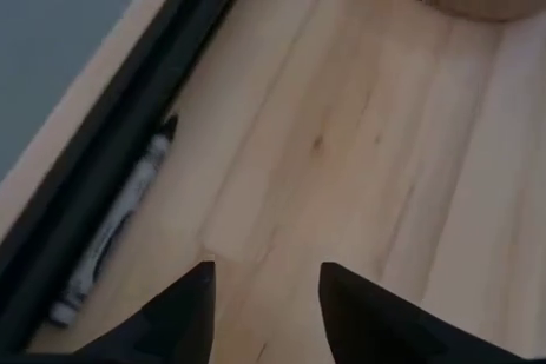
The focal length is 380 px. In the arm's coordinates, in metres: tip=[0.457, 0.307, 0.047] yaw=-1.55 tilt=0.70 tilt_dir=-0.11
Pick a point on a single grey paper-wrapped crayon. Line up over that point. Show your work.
Single grey paper-wrapped crayon: pixel (112, 230)
Going straight down, the gripper lands at: (253, 299)
Offset right in the image ≈ -0.052 m
Offset up in the image ≈ 0.022 m
Image right, in the arm's axes = (cos(yaw), sin(yaw)) = (cos(-1.55), sin(-1.55)) = (0.021, -1.000)
Image up, in the arm's axes = (-sin(yaw), cos(yaw)) = (1.000, 0.021)
Move = offset right * image right + offset up * image up = -0.052 * (0.021, -1.000) + 0.022 * (1.000, 0.021) = (0.021, 0.052) m
Goal = tip + move = (0.457, 0.307) + (0.021, 0.052) = (0.478, 0.359) m
Length of the move = sqrt(0.021^2 + 0.052^2) = 0.056 m
Already lined up (within 0.02 m)? 0.056 >= 0.02, so no
